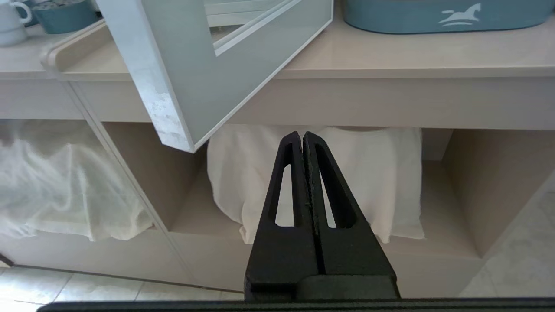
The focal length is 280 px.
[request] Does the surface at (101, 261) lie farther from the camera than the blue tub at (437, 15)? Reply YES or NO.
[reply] YES
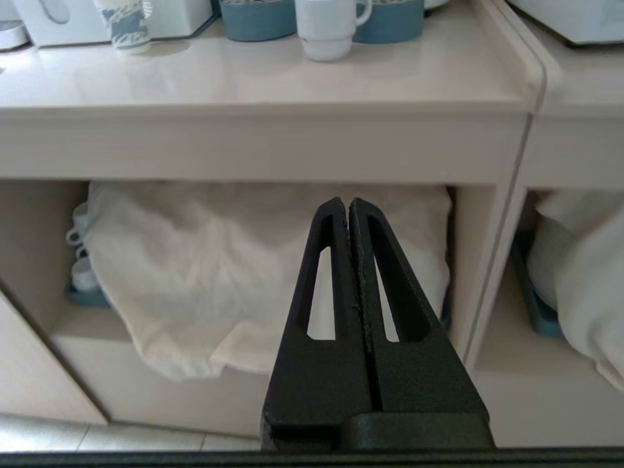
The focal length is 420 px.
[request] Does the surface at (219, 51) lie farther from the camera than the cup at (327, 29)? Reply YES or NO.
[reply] YES
